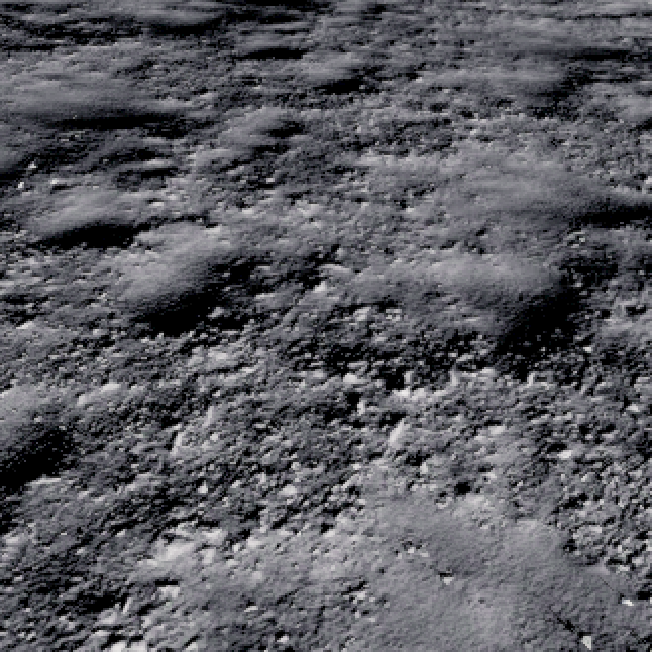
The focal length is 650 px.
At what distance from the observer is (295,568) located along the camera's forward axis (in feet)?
8.46

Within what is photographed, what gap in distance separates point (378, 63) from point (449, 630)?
6.73 metres

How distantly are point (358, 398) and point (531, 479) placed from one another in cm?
98

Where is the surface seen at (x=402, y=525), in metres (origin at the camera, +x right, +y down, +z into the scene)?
(0.35, 0.91, 2.81)

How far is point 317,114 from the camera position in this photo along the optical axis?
657 cm

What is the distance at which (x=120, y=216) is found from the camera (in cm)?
473

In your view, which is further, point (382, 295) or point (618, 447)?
point (382, 295)

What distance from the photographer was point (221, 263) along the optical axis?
4.38m

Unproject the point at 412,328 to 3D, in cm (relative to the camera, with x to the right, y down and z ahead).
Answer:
(52, 5, 402)

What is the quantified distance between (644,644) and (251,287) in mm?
2905

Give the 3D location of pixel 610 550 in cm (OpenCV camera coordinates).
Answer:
(129, 103, 282)

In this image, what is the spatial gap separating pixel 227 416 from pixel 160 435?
0.35m

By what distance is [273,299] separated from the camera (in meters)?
4.11

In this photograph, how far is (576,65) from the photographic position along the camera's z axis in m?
8.37

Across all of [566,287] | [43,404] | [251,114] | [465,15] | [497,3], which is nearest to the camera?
[43,404]

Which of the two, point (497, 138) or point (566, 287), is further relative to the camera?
point (497, 138)

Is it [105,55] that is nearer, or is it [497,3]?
[105,55]

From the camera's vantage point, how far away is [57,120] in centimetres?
591

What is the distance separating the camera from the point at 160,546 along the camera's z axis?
102 inches

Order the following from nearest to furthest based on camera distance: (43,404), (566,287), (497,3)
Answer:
(43,404)
(566,287)
(497,3)

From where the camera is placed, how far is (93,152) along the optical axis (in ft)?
18.0

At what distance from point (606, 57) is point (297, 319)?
22.0ft

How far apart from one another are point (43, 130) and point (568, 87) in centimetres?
546
